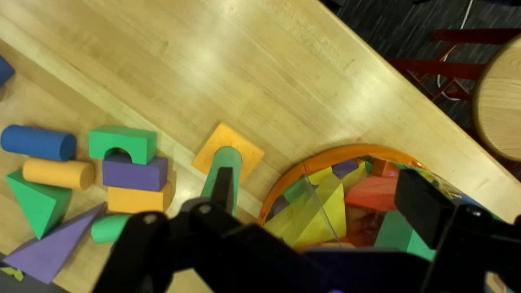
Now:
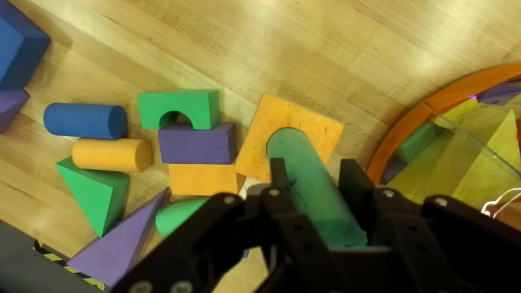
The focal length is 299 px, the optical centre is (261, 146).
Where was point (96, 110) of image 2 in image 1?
[51, 136]
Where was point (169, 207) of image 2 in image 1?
[104, 219]
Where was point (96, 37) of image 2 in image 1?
[57, 76]
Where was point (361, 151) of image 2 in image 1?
[261, 190]
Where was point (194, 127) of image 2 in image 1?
[133, 162]
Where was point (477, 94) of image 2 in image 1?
[333, 165]
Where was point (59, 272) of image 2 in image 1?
out of view
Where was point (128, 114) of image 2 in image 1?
[78, 140]
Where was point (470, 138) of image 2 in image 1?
[315, 198]
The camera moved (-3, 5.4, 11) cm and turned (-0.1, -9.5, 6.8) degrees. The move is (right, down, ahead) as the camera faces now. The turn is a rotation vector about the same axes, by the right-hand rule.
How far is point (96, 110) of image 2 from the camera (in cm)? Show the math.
In image 1: (51, 136)
Lens distortion: small
With the camera's turn undone = (51, 136) rotated by (0.1, 9.5, -6.8) degrees = (118, 156)
Parallax in y = 156 − 110 = 46 px
Pixels from centre = 156 − 146 = 10 px
Depth = (focal length × move down − pixels from centre × move ahead) ÷ parallax = (299 × 5.4 − 10 × 11) ÷ 46 = (1614.6 − 110) ÷ 46 = 1504.6 ÷ 46 = 32.7 cm
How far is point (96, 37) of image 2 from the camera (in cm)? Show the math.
In image 1: (57, 76)
Lens distortion: small
With the camera's turn undone = (57, 76) rotated by (0.1, 9.5, -6.8) degrees = (117, 102)
Parallax in y = 102 − 37 = 65 px
Pixels from centre = 102 − 146 = -44 px
Depth = (focal length × move down − pixels from centre × move ahead) ÷ parallax = (299 × 5.4 − (-44) × 11) ÷ 65 = (1614.6 − (-484)) ÷ 65 = 2098.6 ÷ 65 = 32.3 cm
